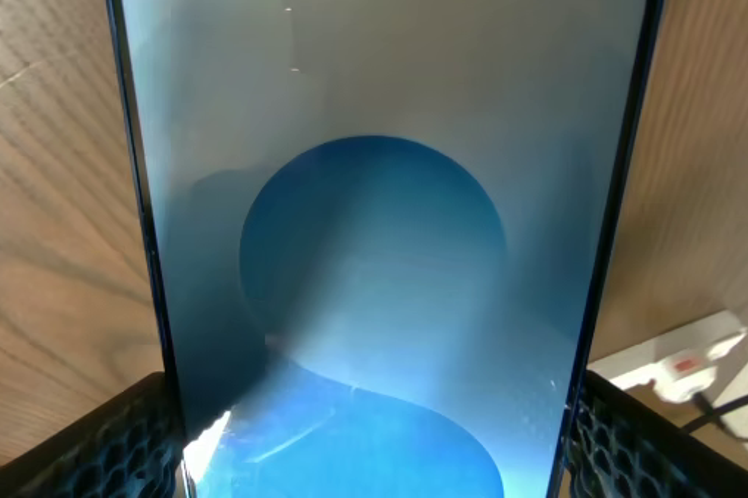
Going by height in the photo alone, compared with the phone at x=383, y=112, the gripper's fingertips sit lower.
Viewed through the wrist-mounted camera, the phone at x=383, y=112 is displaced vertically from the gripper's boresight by 57 mm up.
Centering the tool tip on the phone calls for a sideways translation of 4 mm right.
